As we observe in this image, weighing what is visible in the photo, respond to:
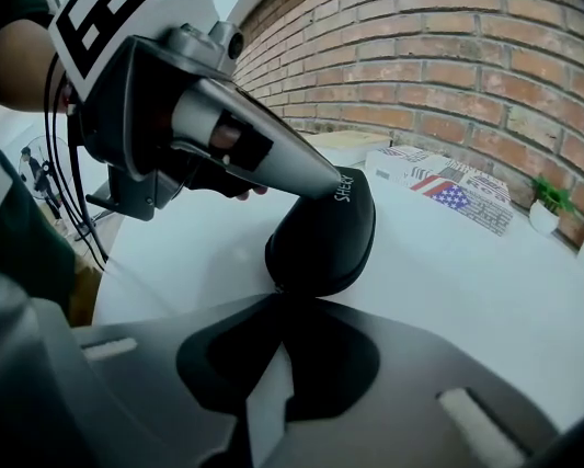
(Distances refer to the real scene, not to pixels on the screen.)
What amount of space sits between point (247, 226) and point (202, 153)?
0.112 m

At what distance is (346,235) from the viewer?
0.330ft

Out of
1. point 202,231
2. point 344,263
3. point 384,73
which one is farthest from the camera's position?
point 384,73

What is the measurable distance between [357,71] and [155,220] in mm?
591

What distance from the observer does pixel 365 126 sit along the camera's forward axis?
39.5 cm

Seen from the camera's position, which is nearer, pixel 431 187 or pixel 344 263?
pixel 344 263

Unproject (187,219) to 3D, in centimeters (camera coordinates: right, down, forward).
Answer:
(-14.4, -1.7, 20.5)

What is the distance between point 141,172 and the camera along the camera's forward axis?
74 millimetres

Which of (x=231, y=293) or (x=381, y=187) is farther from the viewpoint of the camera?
(x=381, y=187)

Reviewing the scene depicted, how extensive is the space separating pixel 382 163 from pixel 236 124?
0.902ft

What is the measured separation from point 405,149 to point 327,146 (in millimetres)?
185

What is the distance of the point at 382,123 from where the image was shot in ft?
1.147

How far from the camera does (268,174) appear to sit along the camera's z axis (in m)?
0.096

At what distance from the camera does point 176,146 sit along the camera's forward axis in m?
0.081

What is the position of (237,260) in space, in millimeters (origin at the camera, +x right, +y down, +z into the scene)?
(-52, 26, 153)

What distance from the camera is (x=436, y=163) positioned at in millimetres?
235

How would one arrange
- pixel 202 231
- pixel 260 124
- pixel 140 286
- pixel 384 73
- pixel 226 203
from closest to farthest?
1. pixel 260 124
2. pixel 140 286
3. pixel 202 231
4. pixel 226 203
5. pixel 384 73

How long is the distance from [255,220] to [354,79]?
49.2 cm

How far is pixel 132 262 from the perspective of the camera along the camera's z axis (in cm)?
14.7

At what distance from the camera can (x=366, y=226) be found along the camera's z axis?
10.8cm

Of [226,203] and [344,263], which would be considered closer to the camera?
[344,263]

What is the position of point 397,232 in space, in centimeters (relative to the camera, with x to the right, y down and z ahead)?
(11.5, 0.1, 16.7)

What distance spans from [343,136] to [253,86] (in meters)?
0.854
